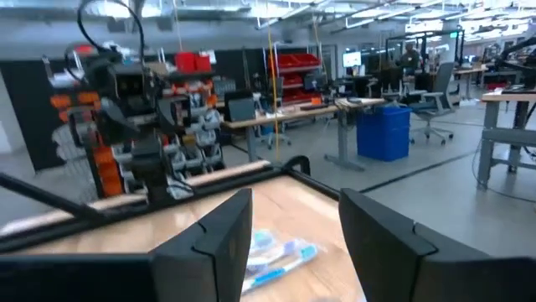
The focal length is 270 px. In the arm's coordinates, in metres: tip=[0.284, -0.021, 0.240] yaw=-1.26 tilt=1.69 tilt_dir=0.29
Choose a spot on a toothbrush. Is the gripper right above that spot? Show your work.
Toothbrush: at (307, 252)
Going straight down, the gripper lands: below the image
Gap right in the image ≈ 0.022 m
Gap up in the image ≈ 0.309 m
Image right, in the arm's axes = (cos(yaw), sin(yaw)) = (cos(-1.26), sin(-1.26)) = (0.306, -0.952)
Image up, in the arm's axes = (-sin(yaw), cos(yaw)) = (0.952, 0.306)
Move = gap right × image right + gap up × image up = 0.022 × (0.306, -0.952) + 0.309 × (0.952, 0.306) = (0.301, 0.074) m
Goal = tip + move = (0.284, -0.021) + (0.301, 0.074) = (0.585, 0.053) m
Length of the move = √(0.301² + 0.074²) = 0.310 m
Lined up (within 0.02 m)? 0.310 ≥ 0.02, so no
